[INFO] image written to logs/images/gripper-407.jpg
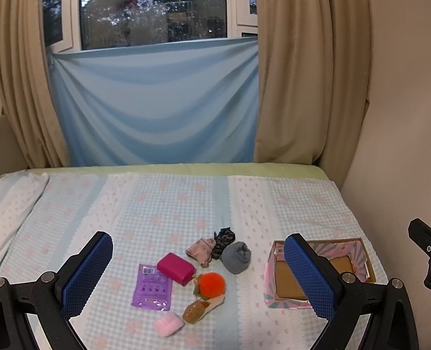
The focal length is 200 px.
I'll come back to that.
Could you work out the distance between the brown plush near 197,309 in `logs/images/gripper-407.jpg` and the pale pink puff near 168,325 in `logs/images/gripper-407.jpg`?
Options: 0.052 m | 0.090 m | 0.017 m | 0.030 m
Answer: 0.090 m
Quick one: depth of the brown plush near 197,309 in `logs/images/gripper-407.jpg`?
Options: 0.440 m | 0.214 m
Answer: 0.440 m
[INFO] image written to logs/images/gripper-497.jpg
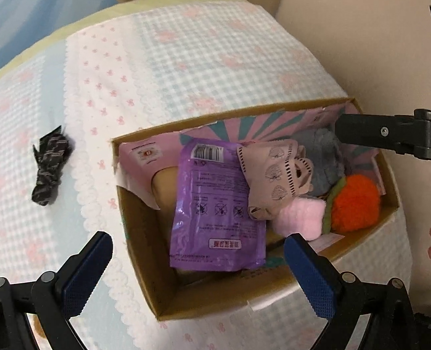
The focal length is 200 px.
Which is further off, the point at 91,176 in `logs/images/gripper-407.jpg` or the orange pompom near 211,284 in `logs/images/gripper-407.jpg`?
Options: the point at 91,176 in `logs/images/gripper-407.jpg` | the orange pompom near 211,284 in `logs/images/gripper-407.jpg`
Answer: the point at 91,176 in `logs/images/gripper-407.jpg`
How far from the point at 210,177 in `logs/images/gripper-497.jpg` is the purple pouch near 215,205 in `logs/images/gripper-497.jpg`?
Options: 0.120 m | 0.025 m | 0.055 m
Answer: 0.025 m
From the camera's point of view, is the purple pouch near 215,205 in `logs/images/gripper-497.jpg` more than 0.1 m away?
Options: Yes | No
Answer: Yes
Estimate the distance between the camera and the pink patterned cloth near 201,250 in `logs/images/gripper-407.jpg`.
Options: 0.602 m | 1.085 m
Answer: 0.602 m
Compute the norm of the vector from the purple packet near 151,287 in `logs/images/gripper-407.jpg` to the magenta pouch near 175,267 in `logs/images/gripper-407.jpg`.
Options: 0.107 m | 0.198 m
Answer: 0.107 m
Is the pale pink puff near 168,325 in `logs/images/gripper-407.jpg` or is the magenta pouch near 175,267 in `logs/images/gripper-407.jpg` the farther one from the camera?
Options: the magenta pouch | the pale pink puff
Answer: the magenta pouch
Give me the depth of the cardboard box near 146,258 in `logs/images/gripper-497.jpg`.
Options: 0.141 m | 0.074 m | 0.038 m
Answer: 0.141 m
